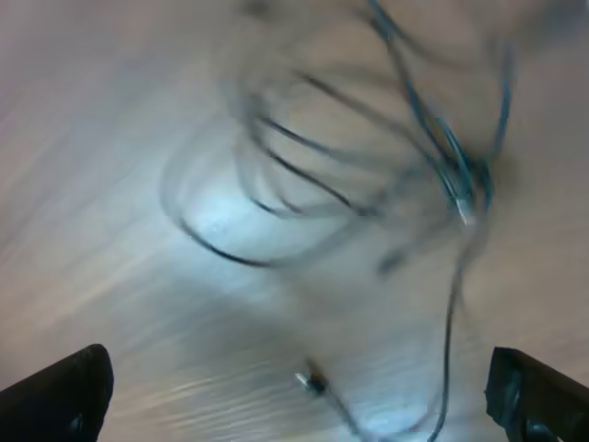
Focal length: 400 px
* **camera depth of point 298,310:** 36.4cm.
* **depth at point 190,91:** 38.3cm.
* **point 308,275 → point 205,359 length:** 16.1cm.
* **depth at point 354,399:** 35.2cm.
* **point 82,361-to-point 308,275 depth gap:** 27.1cm.
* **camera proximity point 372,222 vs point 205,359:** Point 372,222.
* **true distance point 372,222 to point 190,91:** 21.5cm.
